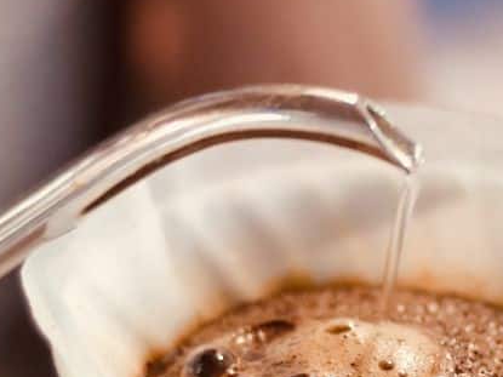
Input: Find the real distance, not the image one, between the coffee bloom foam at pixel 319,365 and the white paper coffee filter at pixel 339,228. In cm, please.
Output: 4.0 centimetres.
